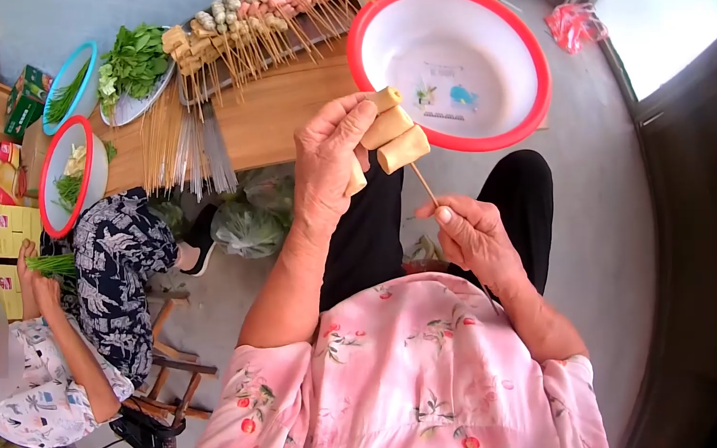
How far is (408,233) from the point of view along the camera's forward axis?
0.617 m

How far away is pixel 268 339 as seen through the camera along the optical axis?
0.296 m

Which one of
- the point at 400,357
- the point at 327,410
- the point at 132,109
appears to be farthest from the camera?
the point at 132,109

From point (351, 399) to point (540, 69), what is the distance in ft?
1.870

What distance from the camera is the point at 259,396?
0.738 ft

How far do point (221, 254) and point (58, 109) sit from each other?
89.7cm

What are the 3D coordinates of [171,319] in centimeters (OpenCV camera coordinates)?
(-62.8, 34.4, 82.1)

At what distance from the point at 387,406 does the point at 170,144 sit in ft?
2.296

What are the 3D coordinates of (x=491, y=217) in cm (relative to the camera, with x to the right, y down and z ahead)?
(12.9, -0.5, 26.4)

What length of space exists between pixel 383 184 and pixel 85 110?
0.987 m

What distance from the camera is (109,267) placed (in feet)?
1.468

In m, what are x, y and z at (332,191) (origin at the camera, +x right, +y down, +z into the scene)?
(-0.023, -0.029, 0.259)

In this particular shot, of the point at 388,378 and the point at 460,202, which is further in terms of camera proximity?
the point at 460,202

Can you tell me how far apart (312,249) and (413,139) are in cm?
14.2

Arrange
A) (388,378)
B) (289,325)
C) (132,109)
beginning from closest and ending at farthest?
1. (388,378)
2. (289,325)
3. (132,109)

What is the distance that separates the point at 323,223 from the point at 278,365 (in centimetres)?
15.3

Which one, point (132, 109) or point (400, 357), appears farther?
point (132, 109)

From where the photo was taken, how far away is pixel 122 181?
59.9 cm

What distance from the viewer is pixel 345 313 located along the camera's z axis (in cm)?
33.1

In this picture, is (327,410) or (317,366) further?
(317,366)

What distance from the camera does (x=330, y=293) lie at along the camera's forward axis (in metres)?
0.368

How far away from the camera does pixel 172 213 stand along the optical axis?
851mm

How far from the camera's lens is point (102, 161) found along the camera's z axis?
1.967 ft
